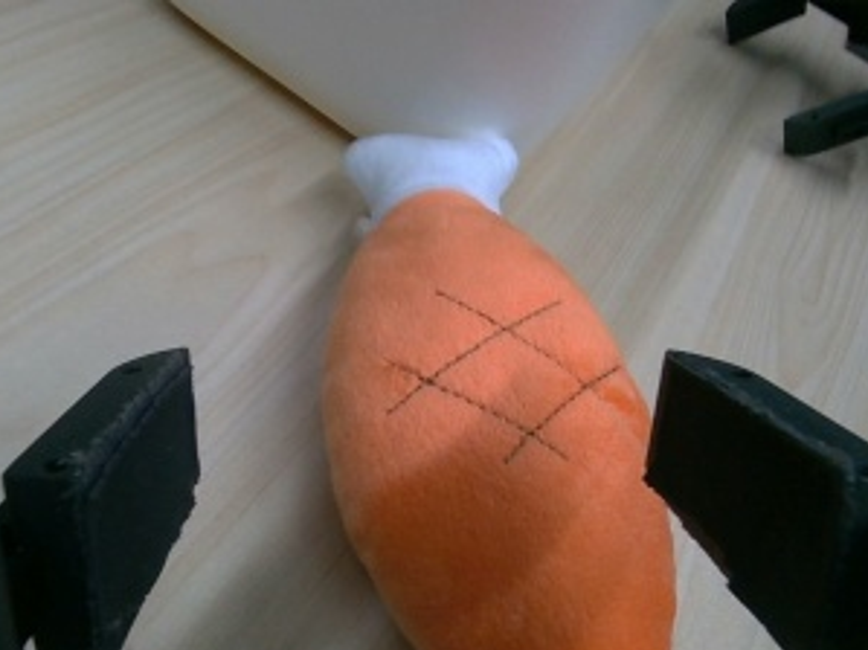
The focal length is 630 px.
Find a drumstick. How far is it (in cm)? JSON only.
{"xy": [494, 480], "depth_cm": 12.7}
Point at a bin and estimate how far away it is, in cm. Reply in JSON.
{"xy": [422, 56], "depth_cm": 19.0}
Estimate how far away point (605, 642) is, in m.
0.121
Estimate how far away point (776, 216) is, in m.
0.289
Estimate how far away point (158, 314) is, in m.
0.176
